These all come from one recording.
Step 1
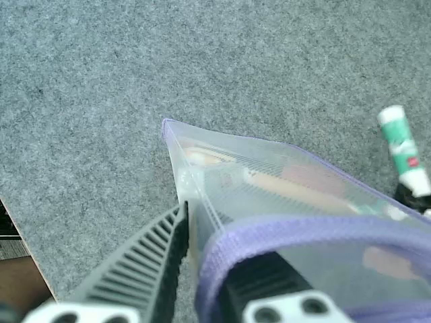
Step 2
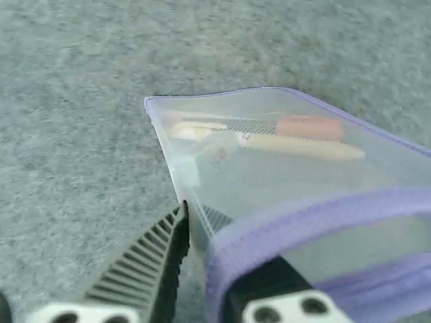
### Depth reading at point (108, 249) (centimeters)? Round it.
Around 26 cm

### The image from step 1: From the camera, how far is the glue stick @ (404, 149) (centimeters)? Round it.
Around 28 cm

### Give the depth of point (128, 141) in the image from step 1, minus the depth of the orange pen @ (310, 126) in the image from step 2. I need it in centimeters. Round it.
4 cm

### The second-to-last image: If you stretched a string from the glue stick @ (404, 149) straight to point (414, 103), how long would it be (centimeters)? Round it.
Around 7 cm

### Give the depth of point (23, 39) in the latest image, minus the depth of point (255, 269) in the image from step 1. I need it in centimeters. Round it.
17 cm

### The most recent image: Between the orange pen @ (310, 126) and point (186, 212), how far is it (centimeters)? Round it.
Around 16 cm

